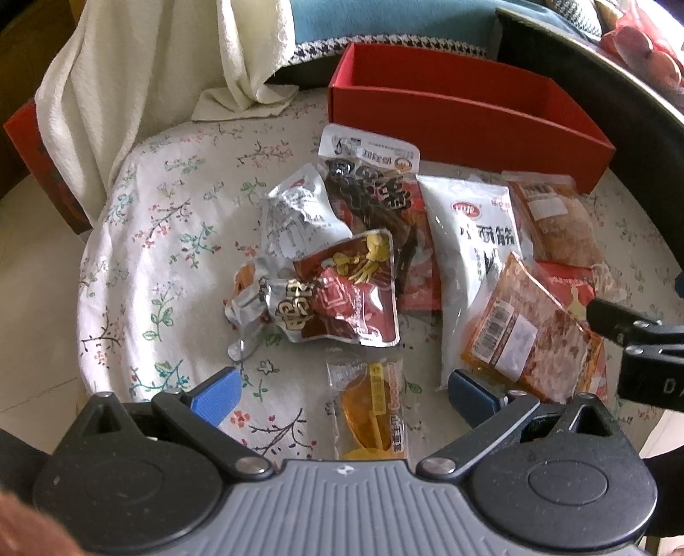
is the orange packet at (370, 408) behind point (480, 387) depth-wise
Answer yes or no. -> Yes.
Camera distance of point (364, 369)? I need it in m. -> Approximately 0.176 metres.
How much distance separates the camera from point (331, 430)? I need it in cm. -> Approximately 16.5 centimetres.
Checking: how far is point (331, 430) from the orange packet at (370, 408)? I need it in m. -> Approximately 0.025 metres.
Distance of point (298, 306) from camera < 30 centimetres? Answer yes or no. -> Yes.
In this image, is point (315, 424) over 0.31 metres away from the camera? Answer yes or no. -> No.
